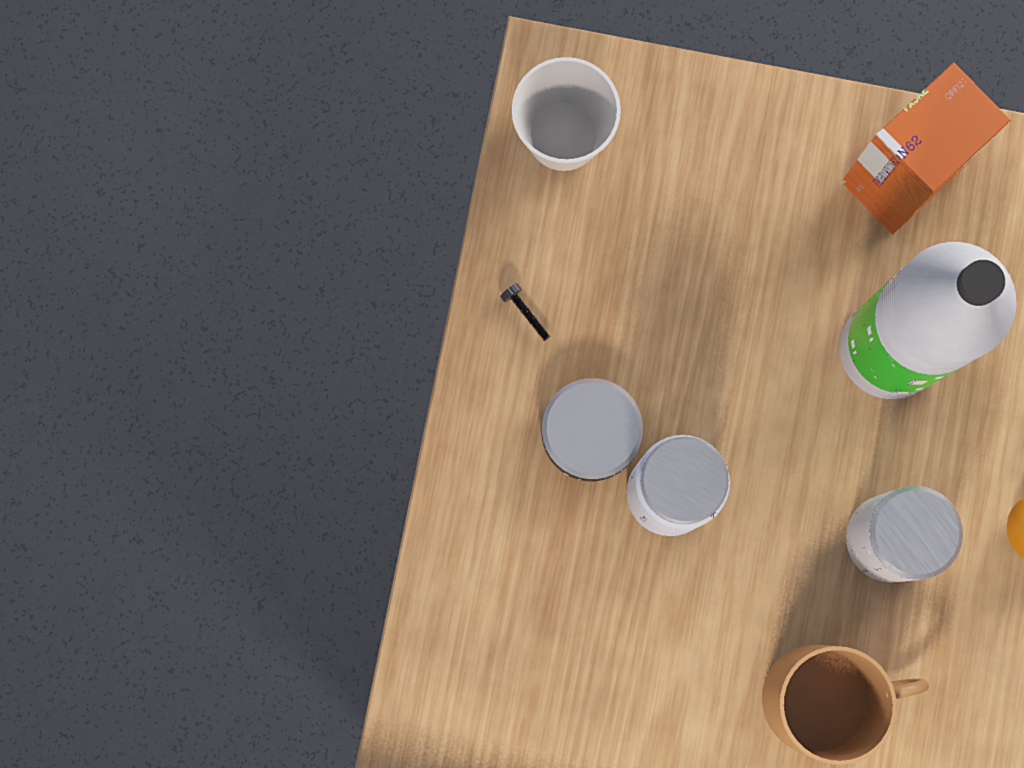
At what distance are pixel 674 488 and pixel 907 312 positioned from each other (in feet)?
0.733

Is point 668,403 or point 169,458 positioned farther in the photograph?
point 169,458

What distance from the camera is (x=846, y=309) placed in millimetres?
1545

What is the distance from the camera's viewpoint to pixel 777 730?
145.3 centimetres

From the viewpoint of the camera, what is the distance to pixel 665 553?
59.78 inches

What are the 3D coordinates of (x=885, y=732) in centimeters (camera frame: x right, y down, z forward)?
(29.2, 27.2, 139.8)

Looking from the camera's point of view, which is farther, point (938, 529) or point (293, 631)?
point (293, 631)

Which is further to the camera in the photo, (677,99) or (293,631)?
(293,631)

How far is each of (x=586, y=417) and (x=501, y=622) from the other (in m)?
0.188

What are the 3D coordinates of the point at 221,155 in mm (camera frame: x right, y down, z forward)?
(-400, -315, 2468)

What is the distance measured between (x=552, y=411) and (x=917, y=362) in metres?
0.313

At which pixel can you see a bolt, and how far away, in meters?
[524, 309], 1.534 meters

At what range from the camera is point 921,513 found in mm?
1412

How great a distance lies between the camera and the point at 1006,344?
1541 millimetres

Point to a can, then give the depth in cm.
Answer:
[591, 429], 149.7 cm

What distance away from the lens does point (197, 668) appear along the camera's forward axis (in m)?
2.377

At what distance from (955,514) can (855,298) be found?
22.8cm

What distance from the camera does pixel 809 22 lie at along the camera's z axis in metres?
2.490

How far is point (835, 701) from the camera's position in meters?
1.498
